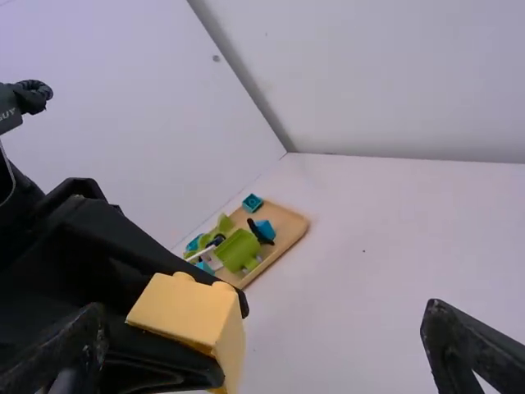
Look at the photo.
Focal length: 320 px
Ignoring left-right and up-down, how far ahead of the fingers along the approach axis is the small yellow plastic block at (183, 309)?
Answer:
I'd say 7 mm.
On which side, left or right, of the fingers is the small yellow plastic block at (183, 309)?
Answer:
My answer: left.
